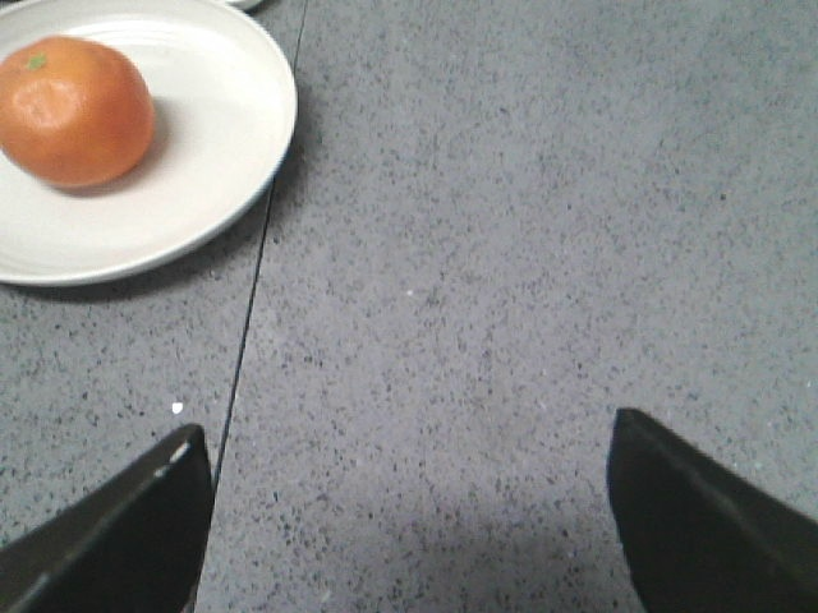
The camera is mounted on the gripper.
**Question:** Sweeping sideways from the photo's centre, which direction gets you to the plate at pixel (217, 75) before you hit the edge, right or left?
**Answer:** left

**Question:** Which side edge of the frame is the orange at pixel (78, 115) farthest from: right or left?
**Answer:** right

